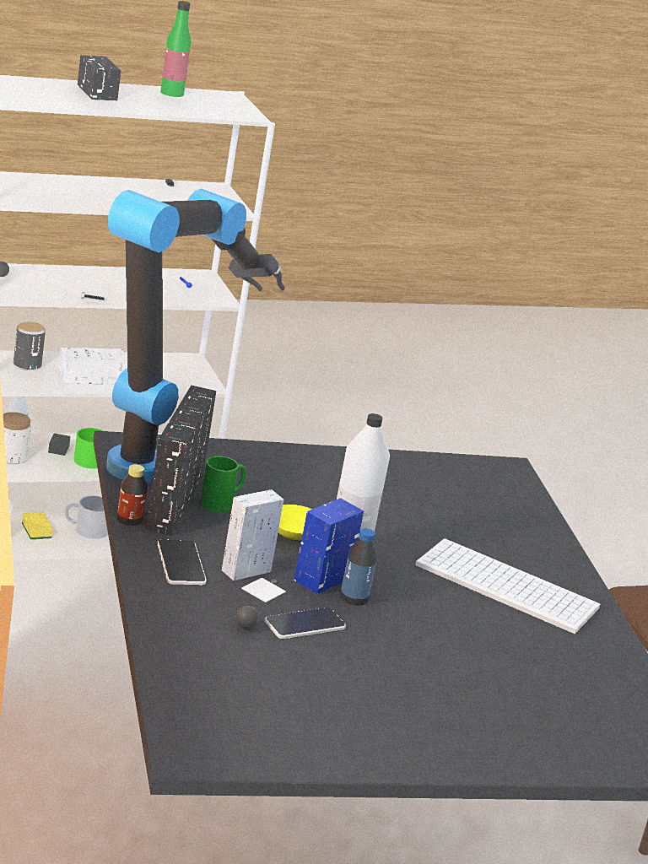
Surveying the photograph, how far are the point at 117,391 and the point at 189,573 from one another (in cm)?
47.1

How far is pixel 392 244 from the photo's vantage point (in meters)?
6.754

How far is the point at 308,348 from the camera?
632.4cm

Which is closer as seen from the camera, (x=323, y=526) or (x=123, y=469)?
(x=323, y=526)

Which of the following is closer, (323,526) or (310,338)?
(323,526)

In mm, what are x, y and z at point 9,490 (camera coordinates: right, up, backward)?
(-901, -168, -5029)

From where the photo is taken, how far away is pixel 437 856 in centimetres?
388.0

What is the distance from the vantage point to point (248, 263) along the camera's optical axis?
3.881m

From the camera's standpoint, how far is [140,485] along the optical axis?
3502mm

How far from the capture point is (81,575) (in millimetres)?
4685

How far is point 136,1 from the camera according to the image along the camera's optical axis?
5.974m

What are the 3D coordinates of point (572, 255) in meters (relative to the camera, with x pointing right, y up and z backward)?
(0.999, 0.711, -7.056)

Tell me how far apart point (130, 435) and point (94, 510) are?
126.9cm

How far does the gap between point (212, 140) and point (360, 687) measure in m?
3.525

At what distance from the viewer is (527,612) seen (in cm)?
348.0

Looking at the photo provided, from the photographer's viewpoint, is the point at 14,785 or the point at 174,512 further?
the point at 14,785

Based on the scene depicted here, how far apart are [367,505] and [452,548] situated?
0.252 metres
